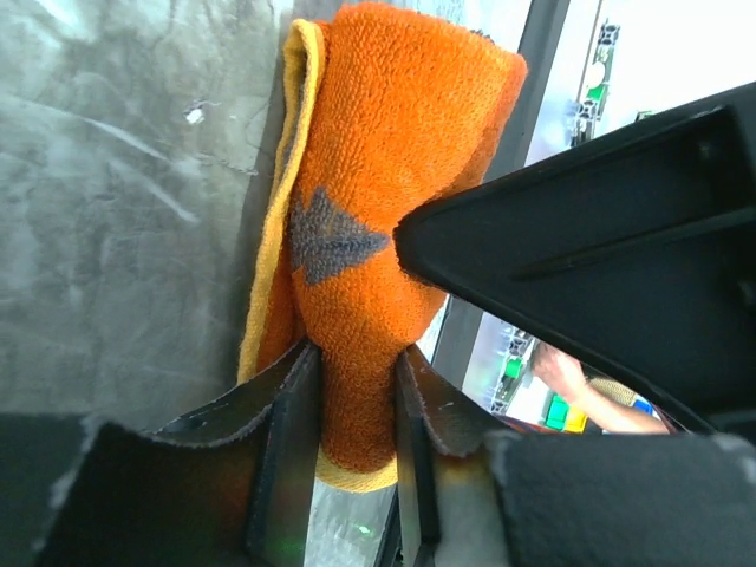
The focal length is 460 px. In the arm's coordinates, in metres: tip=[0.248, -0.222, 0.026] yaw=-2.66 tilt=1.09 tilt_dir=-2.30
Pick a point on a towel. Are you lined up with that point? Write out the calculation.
Towel: pixel (399, 95)
Going straight down, the gripper lands at: (302, 320)
Offset right in the image ≈ 0.003 m
Offset up in the image ≈ 0.075 m
Image right, in the arm's axes = (cos(yaw), sin(yaw)) = (cos(-2.66), sin(-2.66)) = (-0.886, -0.463)
Image up, in the arm's axes = (-sin(yaw), cos(yaw)) = (0.463, -0.886)
Move = offset right × image right + offset up × image up = 0.003 × (-0.886, -0.463) + 0.075 × (0.463, -0.886) = (0.032, -0.068) m
New position = tip + move = (0.248, -0.222) + (0.032, -0.068) = (0.280, -0.290) m
Length of the move = √(0.032² + (-0.068)²) = 0.075 m
Lined up (within 0.02 m)? 0.075 ≥ 0.02, so no
